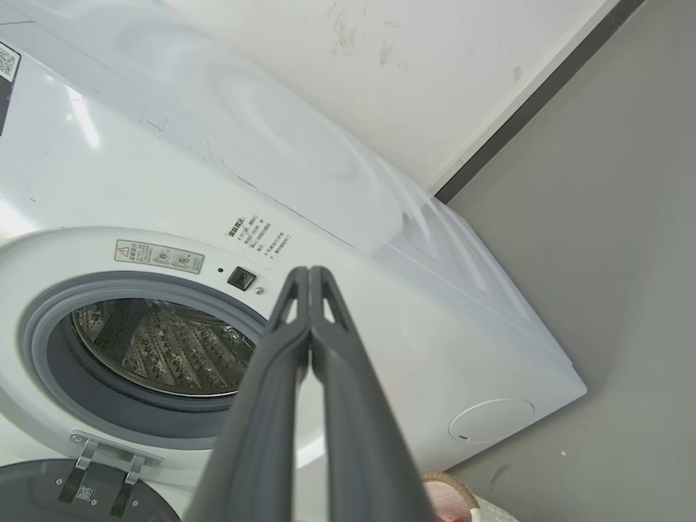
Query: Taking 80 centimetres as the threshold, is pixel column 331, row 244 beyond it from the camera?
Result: No
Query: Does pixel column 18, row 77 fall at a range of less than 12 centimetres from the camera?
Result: No
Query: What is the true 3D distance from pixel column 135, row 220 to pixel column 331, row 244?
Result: 16.7 centimetres
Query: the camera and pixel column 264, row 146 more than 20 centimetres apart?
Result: Yes
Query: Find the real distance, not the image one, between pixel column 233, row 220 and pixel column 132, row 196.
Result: 8.3 centimetres
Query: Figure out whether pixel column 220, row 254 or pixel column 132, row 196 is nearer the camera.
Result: Pixel column 132, row 196
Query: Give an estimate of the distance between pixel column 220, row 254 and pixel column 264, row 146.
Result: 12.5 centimetres
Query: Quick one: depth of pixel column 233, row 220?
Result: 29.1 centimetres
